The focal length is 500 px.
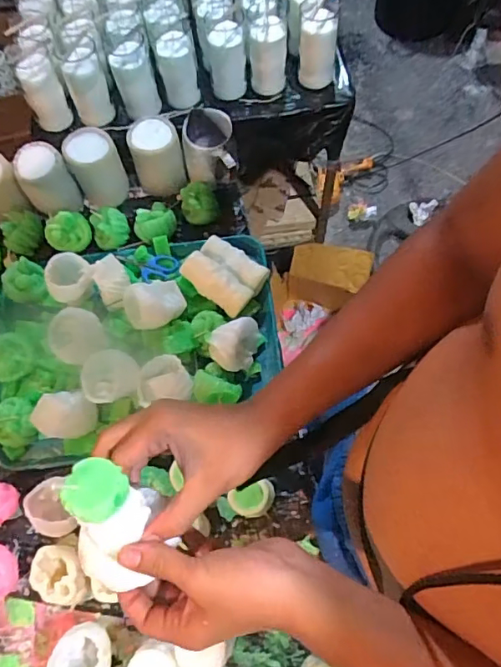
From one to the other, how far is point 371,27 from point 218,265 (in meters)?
1.787

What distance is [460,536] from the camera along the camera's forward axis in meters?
0.307

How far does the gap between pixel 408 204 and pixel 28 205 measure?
4.051ft

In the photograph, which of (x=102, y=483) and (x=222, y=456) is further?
(x=222, y=456)

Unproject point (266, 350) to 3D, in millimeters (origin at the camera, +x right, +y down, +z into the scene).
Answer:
(26, 27, 787)

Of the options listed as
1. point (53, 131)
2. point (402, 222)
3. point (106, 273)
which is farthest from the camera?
point (402, 222)

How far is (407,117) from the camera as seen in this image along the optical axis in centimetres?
183.7

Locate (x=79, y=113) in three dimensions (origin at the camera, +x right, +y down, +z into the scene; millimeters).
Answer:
(-299, -386, 878)

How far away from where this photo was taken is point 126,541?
36.6cm

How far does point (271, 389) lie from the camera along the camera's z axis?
0.425 m

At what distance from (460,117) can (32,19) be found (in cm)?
154.4

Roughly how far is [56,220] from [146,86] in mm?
279

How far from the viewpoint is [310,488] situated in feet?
2.326

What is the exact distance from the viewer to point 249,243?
844mm

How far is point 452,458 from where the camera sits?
317mm

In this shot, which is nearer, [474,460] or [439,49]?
[474,460]

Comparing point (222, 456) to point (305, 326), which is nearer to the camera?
point (222, 456)

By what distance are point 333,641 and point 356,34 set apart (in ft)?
7.466

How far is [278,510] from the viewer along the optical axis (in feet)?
2.308

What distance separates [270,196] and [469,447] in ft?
3.398

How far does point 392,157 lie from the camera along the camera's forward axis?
174.7cm

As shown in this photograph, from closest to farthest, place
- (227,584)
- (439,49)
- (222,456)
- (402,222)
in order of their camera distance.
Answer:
(227,584) < (222,456) < (402,222) < (439,49)

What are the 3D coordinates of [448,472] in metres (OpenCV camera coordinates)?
(0.126, 0.089, 0.319)
